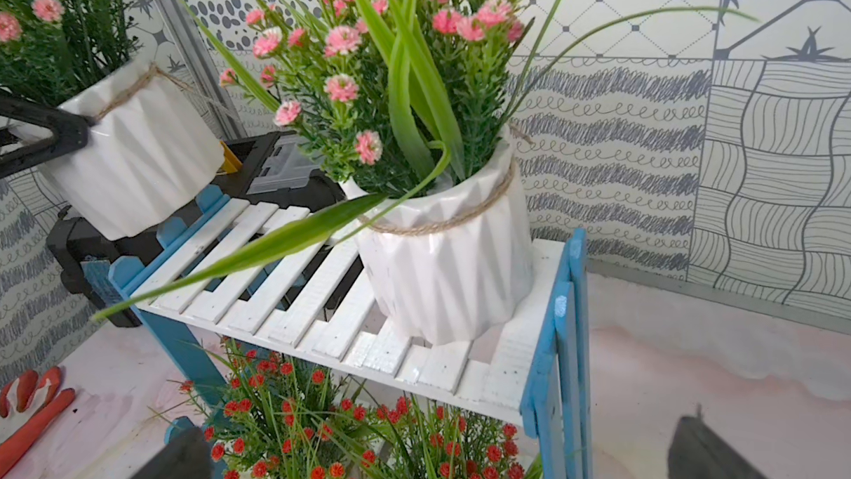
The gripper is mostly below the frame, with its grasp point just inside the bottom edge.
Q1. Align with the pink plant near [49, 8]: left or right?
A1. left

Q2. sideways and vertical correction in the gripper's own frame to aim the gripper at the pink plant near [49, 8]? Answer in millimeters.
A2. left 190, up 55

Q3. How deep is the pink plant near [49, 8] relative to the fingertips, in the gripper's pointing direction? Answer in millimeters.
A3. 177

